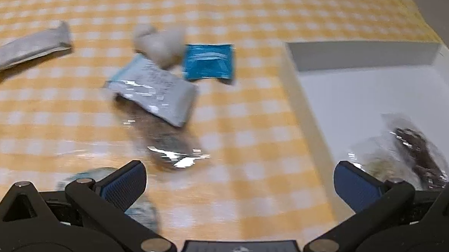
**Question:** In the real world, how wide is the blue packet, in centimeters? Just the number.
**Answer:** 6.5

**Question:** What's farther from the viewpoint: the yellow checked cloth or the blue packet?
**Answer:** blue packet

